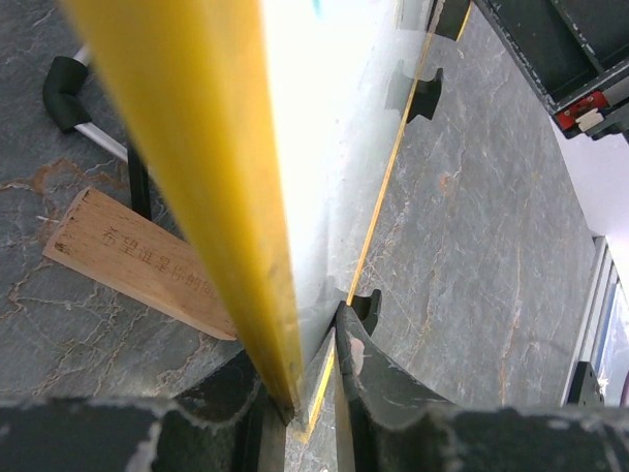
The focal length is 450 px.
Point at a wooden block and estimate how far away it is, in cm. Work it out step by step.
Location: (108, 243)
Endpoints: (137, 298), (169, 234)
Apparent size = √((169 - 137)² + (298 - 234)²) = 72 px
Physical size ≈ 2.5 cm
Depth = focal length · physical size / apparent size = 450 · 2.5 / 72 = 15.6 cm
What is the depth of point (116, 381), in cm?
15.9
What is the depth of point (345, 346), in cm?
9.7
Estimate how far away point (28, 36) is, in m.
0.150
